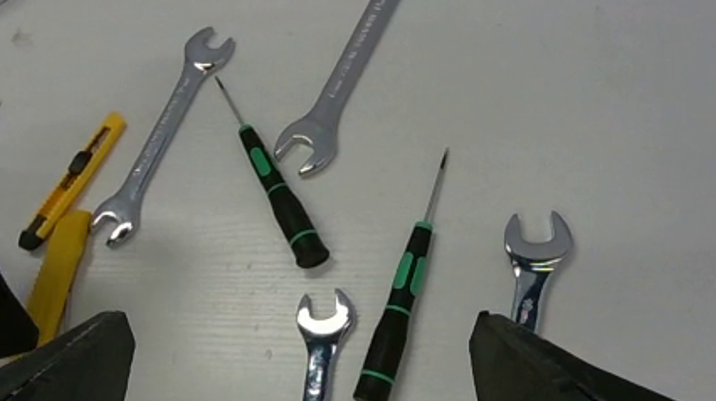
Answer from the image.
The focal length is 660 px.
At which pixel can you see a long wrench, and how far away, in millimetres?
x=362, y=44, 399 millimeters
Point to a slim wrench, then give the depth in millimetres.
x=163, y=130, 406 millimeters
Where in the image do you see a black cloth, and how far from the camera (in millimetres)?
I can't spot any black cloth.
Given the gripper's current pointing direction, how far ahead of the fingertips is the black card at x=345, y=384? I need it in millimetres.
No black card in view, so I can't say.
